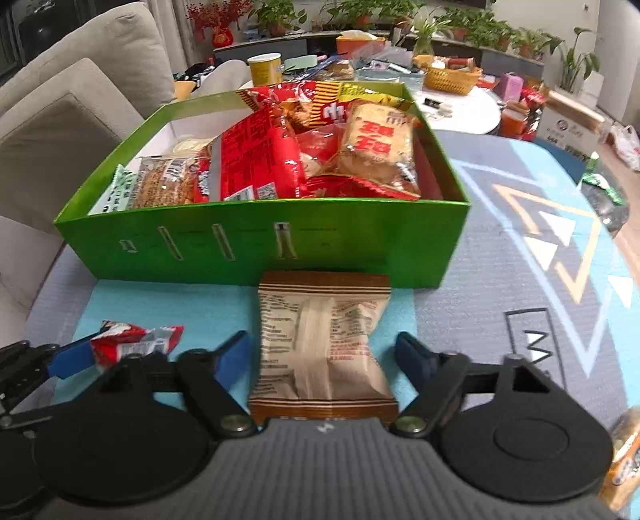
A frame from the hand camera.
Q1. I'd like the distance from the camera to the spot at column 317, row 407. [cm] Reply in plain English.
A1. The depth of the spot at column 317, row 407 is 11.9 centimetres.

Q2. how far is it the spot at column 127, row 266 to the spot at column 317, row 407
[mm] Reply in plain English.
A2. The actual distance between the spot at column 127, row 266 and the spot at column 317, row 407 is close to 167 millimetres.

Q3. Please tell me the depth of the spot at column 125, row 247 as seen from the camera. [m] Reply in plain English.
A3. The spot at column 125, row 247 lies at roughly 0.168 metres from the camera.

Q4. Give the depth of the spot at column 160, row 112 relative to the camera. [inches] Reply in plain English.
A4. The z-distance from the camera to the spot at column 160, row 112 is 10.8 inches.

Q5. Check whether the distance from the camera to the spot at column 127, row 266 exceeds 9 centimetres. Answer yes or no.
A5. yes

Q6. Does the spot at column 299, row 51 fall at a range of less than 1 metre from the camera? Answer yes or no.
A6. no

